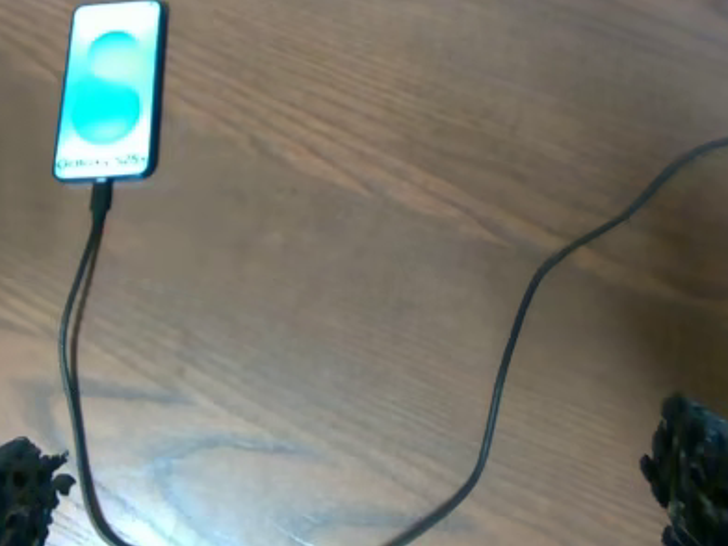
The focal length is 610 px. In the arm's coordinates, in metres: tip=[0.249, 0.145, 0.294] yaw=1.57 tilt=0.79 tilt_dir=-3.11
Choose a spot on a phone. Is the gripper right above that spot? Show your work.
Phone: pixel (106, 132)
Where the gripper would land: (342, 478)
Gap right in the image: about -0.175 m
Gap up in the image: about 0.241 m
Image right, in the arm's axes = (cos(yaw), sin(yaw)) = (cos(1.57), sin(1.57)) = (0.001, 1.000)
Image up, in the arm's axes = (-sin(yaw), cos(yaw)) = (-1.000, 0.001)
Move = gap right * image right + gap up * image up = -0.175 * (0.001, 1.000) + 0.241 * (-1.000, 0.001) = (-0.241, -0.175) m
New position = tip + move = (0.249, 0.145) + (-0.241, -0.175) = (0.008, -0.030) m
Distance to move = sqrt((-0.241)^2 + (-0.175)^2) = 0.298 m
Lined up (within 0.02 m)? 0.298 >= 0.02, so no
